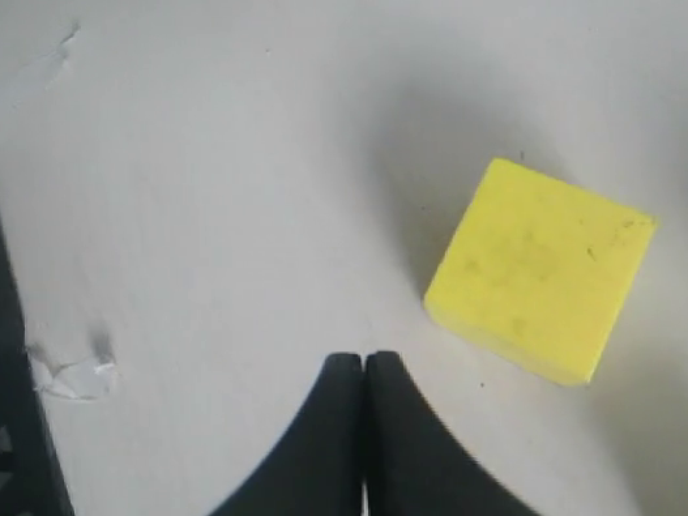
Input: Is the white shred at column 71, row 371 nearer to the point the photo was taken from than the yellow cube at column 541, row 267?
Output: No
